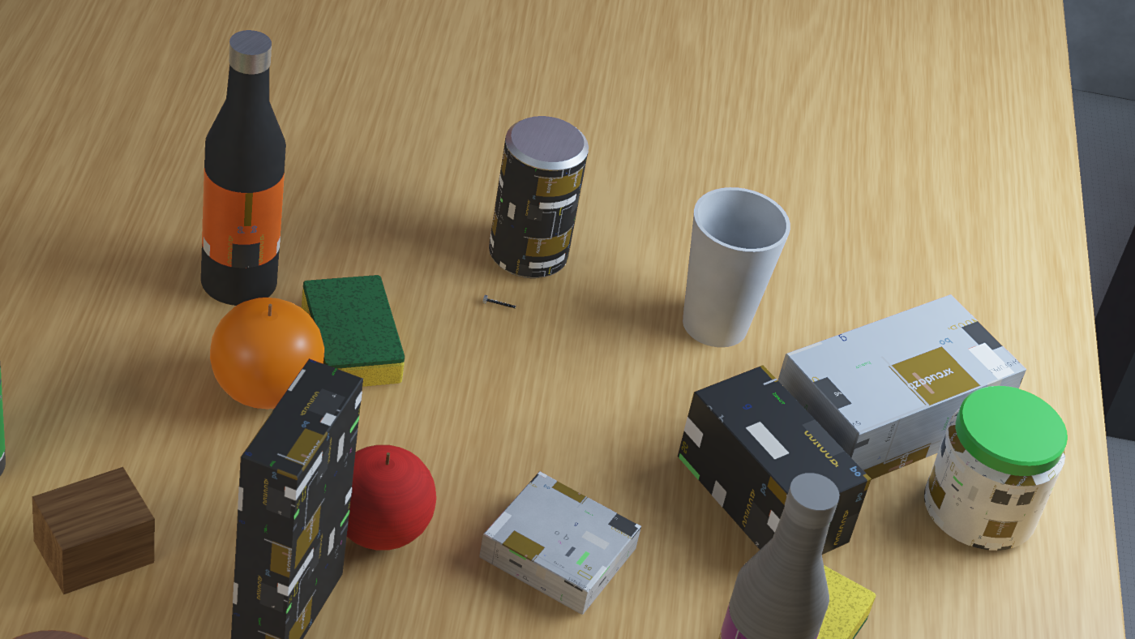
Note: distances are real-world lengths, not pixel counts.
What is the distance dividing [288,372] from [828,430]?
0.404 m

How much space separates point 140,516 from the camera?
1.434 m

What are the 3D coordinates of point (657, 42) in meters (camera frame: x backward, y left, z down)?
(-2.004, -0.085, -0.260)

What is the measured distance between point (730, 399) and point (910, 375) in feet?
0.497

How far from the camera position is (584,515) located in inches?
59.82

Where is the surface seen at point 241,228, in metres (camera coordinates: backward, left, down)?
(-1.610, 0.247, -0.069)

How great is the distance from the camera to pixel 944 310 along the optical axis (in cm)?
167.9

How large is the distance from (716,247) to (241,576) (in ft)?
1.551

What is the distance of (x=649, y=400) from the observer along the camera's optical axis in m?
1.651

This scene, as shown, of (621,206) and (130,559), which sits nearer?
(130,559)

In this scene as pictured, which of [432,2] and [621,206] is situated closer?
[621,206]

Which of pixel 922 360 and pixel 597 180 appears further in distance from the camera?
pixel 597 180

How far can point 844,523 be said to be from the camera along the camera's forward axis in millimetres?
1546

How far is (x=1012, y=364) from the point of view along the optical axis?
1644 mm

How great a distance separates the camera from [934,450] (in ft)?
5.403

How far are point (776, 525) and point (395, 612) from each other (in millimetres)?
280

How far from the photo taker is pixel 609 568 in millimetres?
1493

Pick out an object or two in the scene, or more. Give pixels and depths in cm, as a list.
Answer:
- bottle [243,181]: 157.9 cm
- box [295,505]: 129.9 cm
